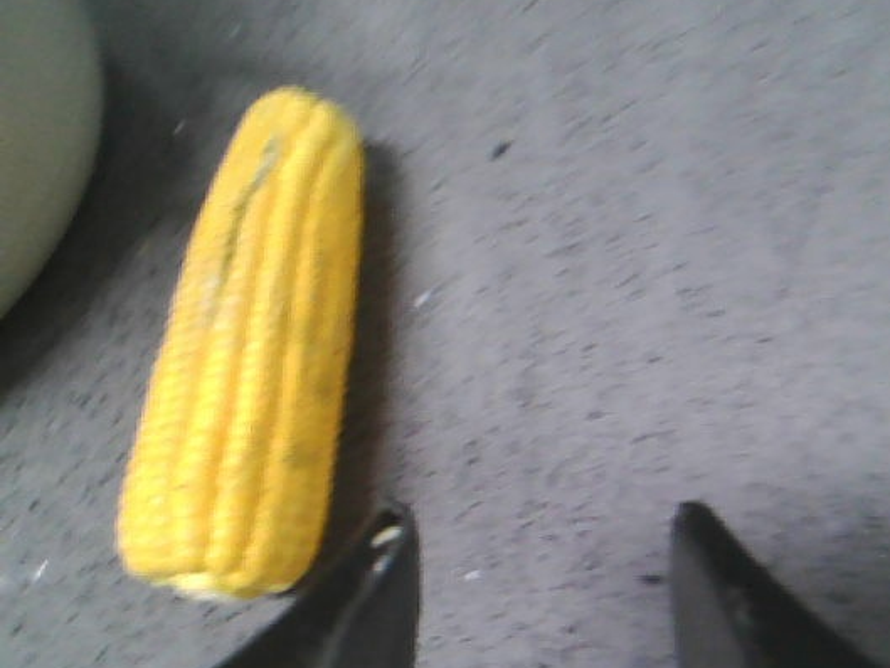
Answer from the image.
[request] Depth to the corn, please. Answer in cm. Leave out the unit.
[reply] 19.5
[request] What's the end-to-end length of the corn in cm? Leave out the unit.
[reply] 14.6
